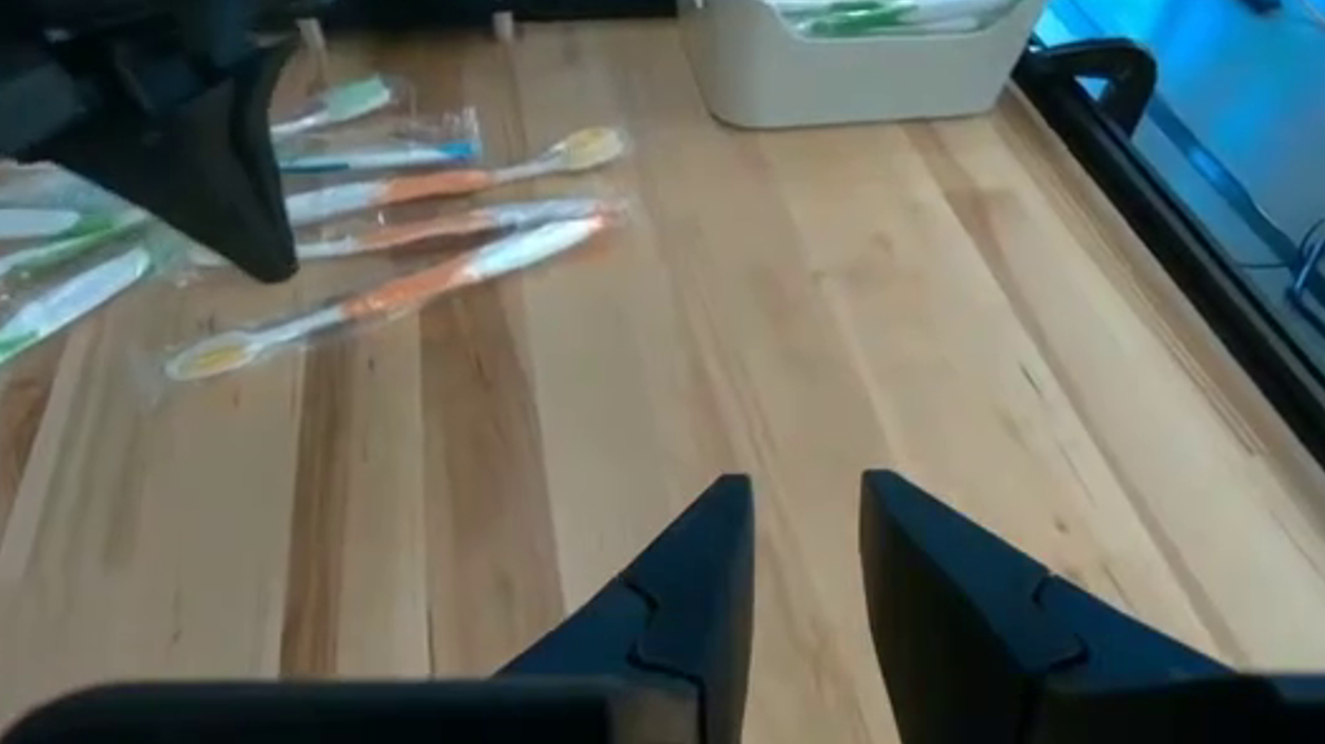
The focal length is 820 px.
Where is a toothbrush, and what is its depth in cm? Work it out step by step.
Position in the image: (238, 346)
Edges: (167, 372), (612, 221)
Span in the image = sqrt((612 - 167)**2 + (372 - 221)**2) = 470 px
True span ~ 19.3 cm
Distance from the camera = focal length * true span / span in the image = 820 * 19.3 / 470 = 33.7 cm
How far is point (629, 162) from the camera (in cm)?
42.6
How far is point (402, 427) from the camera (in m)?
0.31
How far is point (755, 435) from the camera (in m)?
0.33
